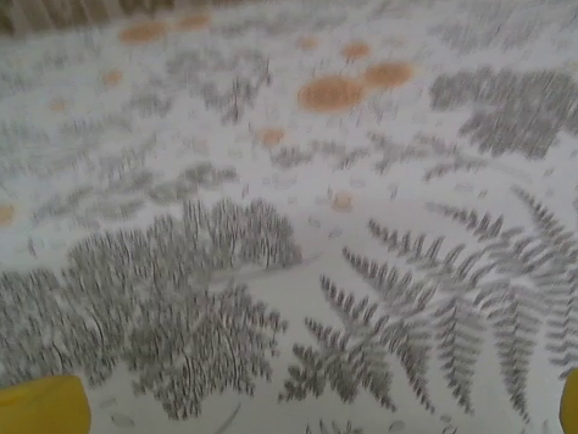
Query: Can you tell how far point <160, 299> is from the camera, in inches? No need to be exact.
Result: Looks like 8 inches.
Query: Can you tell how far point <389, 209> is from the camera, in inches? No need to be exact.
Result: Looks like 9 inches.
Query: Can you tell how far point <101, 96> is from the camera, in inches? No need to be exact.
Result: Looks like 13 inches.
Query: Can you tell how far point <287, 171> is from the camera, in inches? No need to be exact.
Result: Looks like 10 inches.
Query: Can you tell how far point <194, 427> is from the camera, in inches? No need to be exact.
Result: Looks like 7 inches.
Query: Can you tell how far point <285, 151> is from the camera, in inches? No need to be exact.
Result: Looks like 10 inches.
